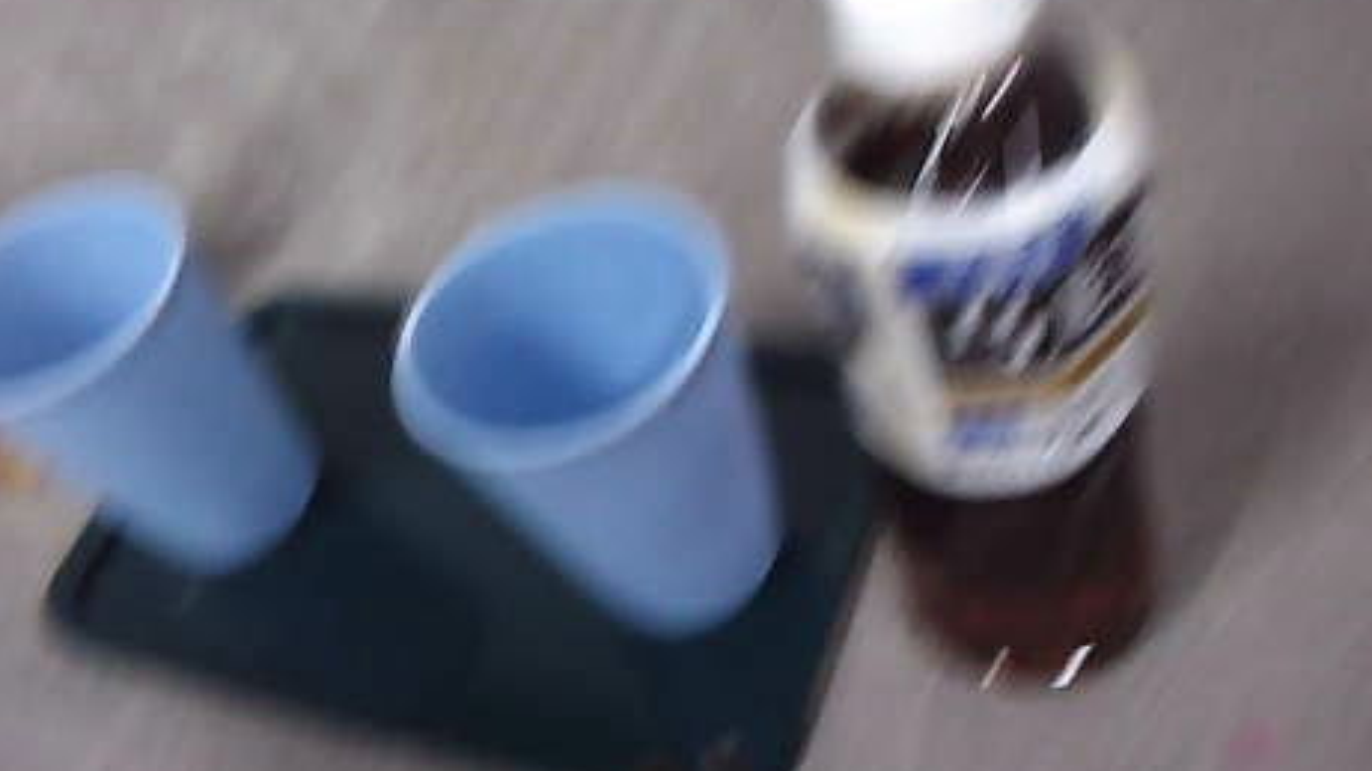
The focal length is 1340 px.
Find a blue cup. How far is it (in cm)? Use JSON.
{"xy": [105, 361], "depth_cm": 35.9}
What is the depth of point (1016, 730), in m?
0.35
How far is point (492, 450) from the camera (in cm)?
30.6
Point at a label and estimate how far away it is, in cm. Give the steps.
Position in the image: (992, 317)
Edge pixels: (833, 316), (1142, 267)
Apparent size = √((1142 − 833)² + (316 − 267)²) = 313 px
Actual size ≈ 5.8 cm
Distance = focal length × actual size / apparent size = 1340 × 5.8 / 313 = 24.8 cm
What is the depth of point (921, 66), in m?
0.21
